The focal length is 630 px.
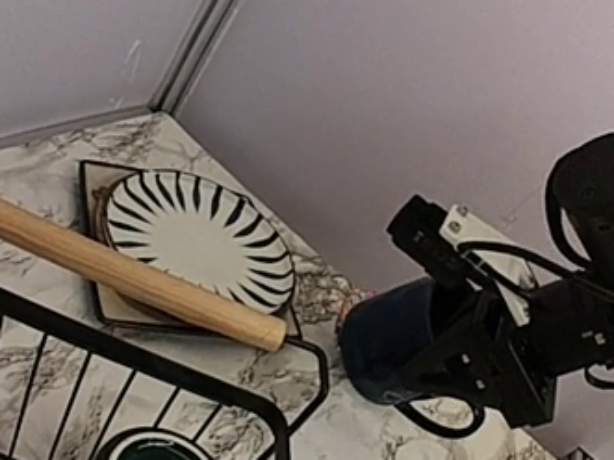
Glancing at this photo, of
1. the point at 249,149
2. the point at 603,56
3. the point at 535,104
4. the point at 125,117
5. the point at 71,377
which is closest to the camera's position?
the point at 71,377

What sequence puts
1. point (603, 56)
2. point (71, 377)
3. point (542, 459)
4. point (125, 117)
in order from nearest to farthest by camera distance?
point (71, 377) < point (603, 56) < point (542, 459) < point (125, 117)

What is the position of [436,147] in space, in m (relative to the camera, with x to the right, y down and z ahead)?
(0.148, -0.094, 0.700)

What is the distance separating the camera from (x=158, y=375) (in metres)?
0.33

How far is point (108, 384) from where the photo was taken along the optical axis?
476 mm

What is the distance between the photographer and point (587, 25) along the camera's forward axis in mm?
579

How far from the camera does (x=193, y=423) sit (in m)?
0.49

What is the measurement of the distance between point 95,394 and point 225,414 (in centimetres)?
11.3

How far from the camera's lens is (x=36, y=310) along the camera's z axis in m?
0.31

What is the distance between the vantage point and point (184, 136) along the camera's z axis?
80.5 cm

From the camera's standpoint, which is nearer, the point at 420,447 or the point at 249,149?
the point at 420,447

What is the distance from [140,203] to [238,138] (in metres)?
0.25

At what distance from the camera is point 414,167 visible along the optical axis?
72.1 cm

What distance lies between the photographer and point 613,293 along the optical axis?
12.16 inches

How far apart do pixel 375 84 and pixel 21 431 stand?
52.5cm

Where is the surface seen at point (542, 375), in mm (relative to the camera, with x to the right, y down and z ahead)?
(137, 87, 343)

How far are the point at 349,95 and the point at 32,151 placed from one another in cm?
37.0

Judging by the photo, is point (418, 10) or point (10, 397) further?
point (418, 10)

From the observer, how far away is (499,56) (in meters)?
0.63

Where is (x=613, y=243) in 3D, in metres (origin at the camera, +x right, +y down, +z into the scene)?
(0.147, 0.008, 0.278)

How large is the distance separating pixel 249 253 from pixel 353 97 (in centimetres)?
23.2

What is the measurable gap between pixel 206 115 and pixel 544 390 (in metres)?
0.63

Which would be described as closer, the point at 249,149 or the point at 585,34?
the point at 585,34
